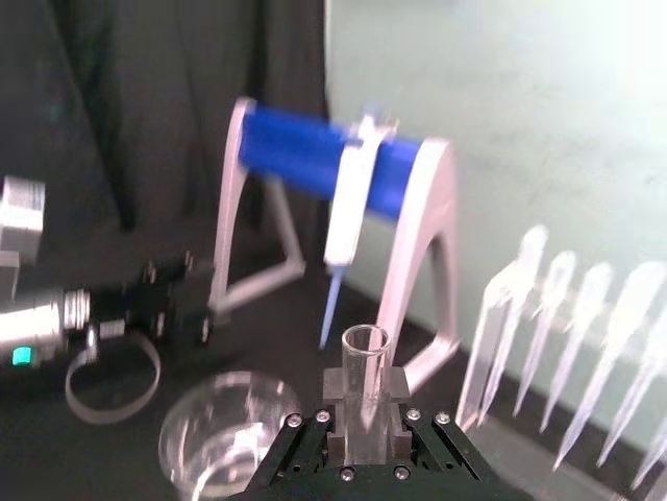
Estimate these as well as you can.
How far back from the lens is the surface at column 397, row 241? ~14.1 in.
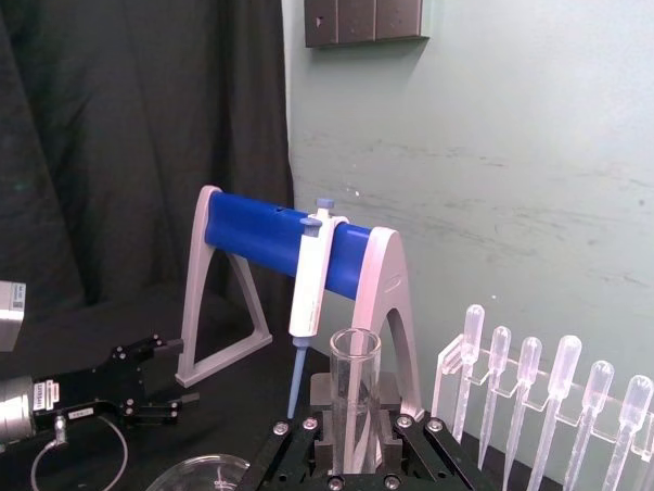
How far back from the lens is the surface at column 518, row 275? ~29.1 in.
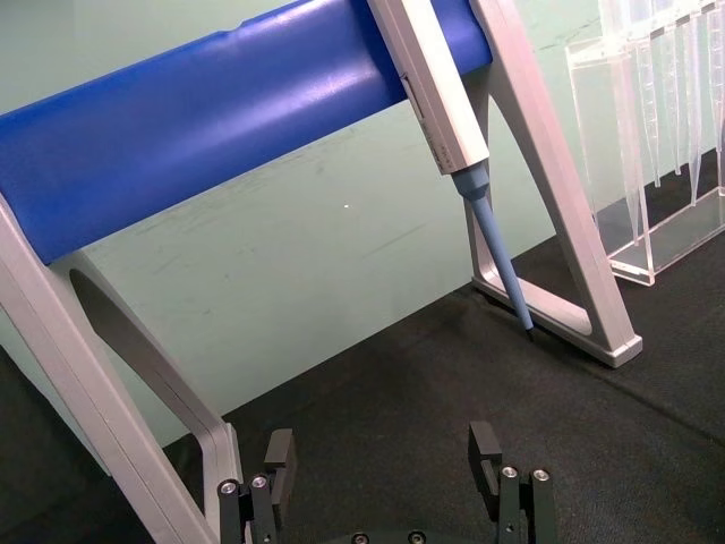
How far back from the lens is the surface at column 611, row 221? ~14.4 in.
